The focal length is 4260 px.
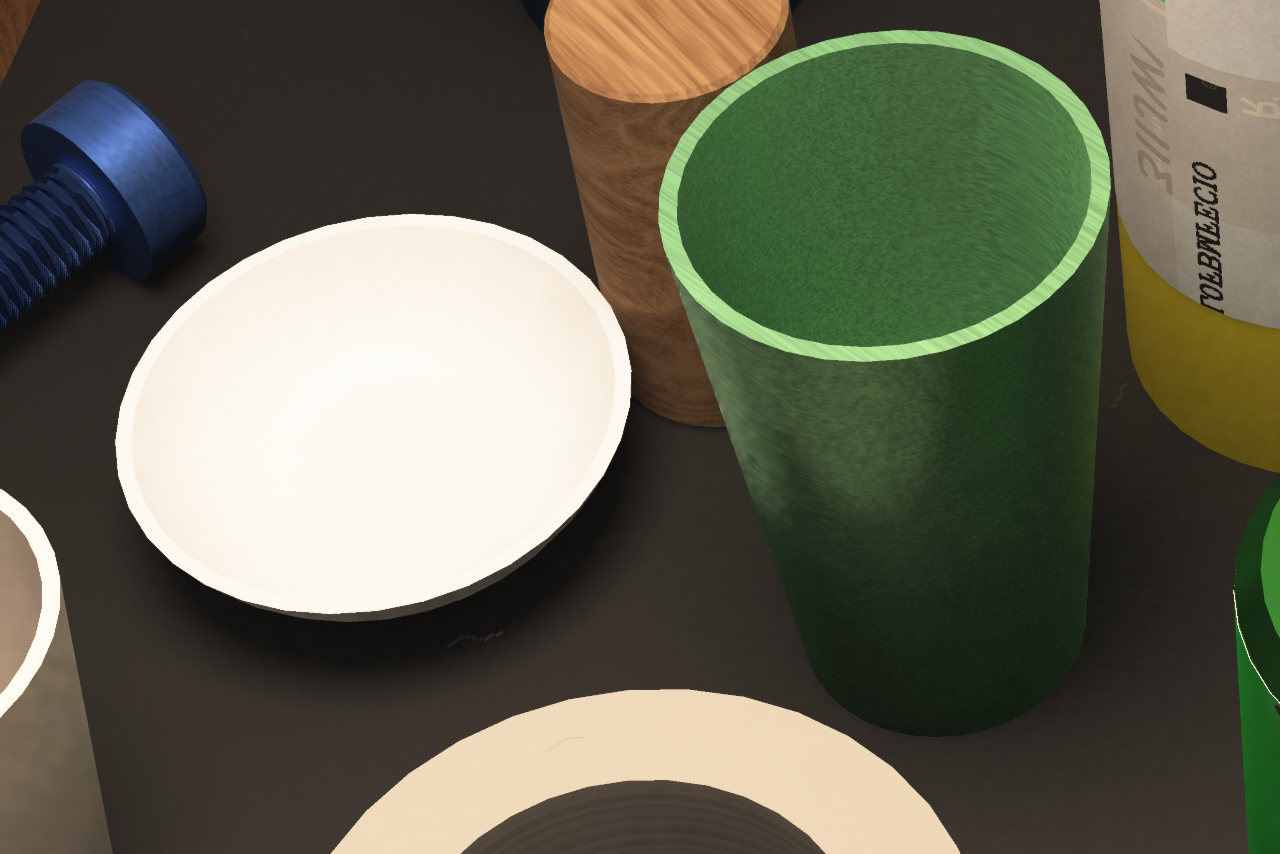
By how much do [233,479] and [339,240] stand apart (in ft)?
0.167

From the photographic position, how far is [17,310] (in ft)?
2.708

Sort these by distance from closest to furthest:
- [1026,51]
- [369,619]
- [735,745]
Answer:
1. [735,745]
2. [369,619]
3. [1026,51]

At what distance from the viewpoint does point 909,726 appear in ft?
2.455

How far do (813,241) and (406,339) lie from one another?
0.119 metres

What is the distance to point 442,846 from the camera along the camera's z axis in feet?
2.264

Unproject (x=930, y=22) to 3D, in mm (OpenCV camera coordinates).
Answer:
(59, -82, 865)

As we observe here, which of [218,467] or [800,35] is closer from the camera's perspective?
[218,467]

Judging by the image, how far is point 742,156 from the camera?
2.315 feet

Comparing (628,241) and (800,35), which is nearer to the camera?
(628,241)

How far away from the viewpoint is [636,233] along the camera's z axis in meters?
0.765

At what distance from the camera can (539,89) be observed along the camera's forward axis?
34.21 inches

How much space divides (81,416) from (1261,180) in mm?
243

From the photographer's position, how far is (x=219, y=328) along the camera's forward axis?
2.659 feet

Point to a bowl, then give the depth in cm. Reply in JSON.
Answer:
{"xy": [374, 417], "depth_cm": 81.2}

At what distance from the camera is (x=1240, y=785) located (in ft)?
2.408

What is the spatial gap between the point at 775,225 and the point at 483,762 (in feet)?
0.339

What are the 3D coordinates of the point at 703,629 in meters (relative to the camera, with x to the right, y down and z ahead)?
(0.012, 0.037, 0.772)
